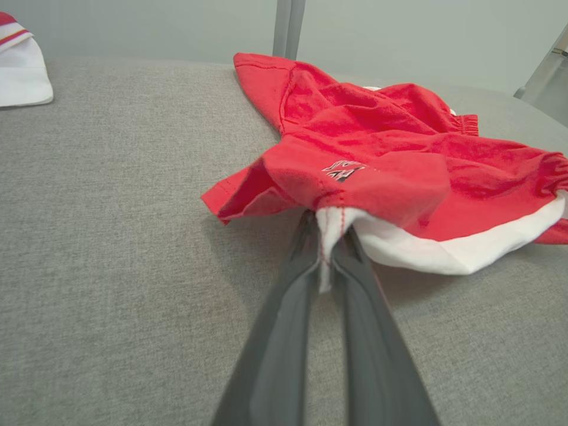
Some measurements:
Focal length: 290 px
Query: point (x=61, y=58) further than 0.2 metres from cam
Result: Yes.
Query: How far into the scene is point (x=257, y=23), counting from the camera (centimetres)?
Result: 58.7 centimetres.
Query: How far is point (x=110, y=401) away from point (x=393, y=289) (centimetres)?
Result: 14.7 centimetres.
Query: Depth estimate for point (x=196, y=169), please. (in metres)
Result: 0.210 metres.
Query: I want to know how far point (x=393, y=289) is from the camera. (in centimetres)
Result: 17.0 centimetres.
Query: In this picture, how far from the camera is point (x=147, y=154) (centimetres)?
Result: 21.3 centimetres.
